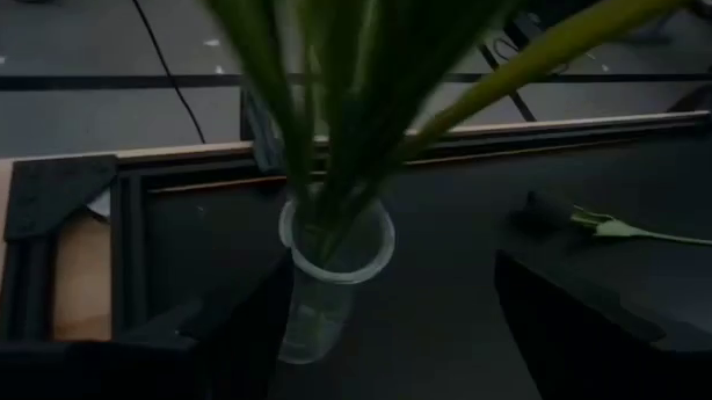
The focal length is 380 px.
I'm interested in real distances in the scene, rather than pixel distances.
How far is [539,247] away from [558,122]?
0.191m

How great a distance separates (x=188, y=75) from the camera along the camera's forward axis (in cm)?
158.9

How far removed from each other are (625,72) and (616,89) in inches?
11.68

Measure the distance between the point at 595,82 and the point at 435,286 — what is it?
2.663 meters

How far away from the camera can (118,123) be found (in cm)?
140.8

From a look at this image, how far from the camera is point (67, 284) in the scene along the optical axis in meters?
0.247

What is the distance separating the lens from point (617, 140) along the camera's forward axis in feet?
1.630

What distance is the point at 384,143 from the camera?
0.366 ft

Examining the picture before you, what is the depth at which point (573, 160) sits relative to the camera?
45.1 cm

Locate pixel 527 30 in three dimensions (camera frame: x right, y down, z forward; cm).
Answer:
(106.5, -105.4, 230.5)

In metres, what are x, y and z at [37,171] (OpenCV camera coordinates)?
(-0.232, -0.021, 0.275)

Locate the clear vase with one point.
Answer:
(325, 284)

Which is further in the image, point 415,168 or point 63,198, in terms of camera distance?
point 415,168

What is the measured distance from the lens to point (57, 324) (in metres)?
0.234

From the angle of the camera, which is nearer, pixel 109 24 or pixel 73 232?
pixel 73 232

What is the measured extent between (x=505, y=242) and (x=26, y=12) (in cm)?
207.8

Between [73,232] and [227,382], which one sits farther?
[73,232]

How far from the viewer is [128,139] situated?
138.2cm
